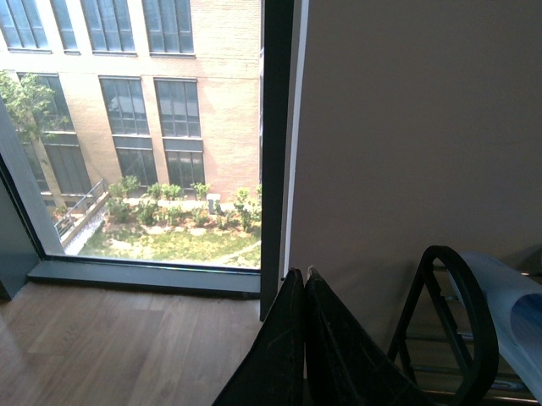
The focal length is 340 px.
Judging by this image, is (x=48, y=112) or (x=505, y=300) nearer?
(x=505, y=300)

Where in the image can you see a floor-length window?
(145, 136)

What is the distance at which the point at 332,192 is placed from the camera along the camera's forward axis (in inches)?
18.97

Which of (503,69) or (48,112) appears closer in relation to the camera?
(503,69)

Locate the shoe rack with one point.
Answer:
(457, 321)

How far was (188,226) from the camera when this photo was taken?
1.030m

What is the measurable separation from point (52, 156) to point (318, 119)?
846mm

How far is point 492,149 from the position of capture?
1.405ft

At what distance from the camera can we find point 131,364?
88.2cm

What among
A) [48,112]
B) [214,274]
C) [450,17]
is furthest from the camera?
[214,274]

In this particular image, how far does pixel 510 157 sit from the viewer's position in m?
0.433

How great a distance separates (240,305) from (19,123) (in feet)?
2.609

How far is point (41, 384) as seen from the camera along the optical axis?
2.773ft

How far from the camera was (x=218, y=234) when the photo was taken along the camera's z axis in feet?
3.393

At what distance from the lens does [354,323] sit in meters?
0.074

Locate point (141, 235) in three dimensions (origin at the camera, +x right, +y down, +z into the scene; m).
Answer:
(-0.410, 0.090, 1.076)

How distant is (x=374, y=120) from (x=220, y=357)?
2.448ft

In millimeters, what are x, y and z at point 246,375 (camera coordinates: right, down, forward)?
(-4, 30, 60)

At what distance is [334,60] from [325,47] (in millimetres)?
18
